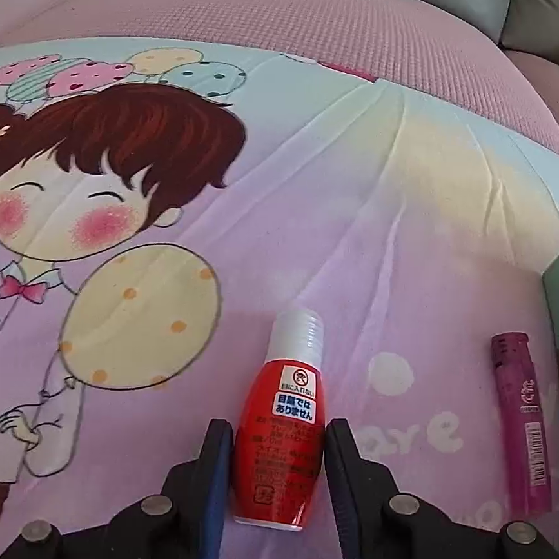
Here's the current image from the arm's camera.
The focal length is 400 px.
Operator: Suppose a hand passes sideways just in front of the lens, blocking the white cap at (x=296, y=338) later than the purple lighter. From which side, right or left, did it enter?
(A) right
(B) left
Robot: (A) right
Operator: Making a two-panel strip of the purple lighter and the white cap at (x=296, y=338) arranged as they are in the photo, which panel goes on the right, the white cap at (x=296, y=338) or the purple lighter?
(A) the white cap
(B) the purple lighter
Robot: (B) the purple lighter
